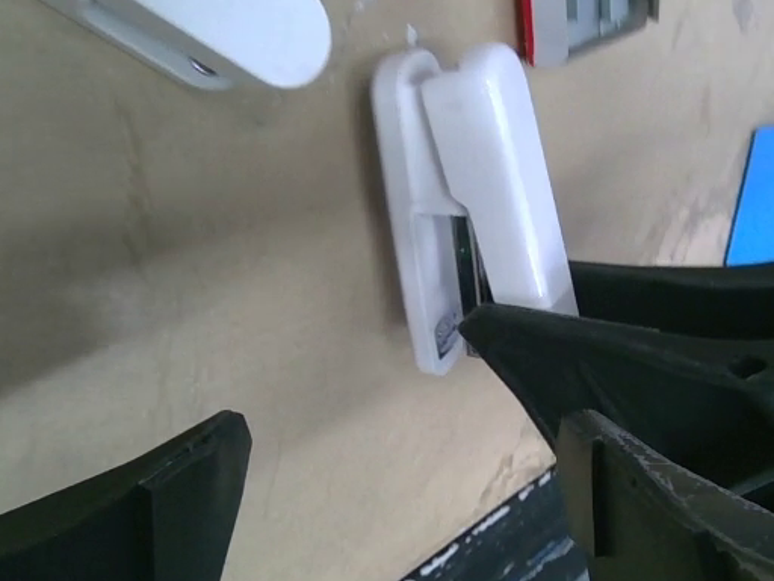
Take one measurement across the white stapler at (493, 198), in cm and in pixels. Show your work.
Actual span ≈ 5.0 cm
Endpoints: (390, 219), (550, 187)
Span in pixels = √((550 − 390)² + (219 − 187)²) = 163 px
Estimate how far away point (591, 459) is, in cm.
12.8
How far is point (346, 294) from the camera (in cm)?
21.9
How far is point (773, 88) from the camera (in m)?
0.456
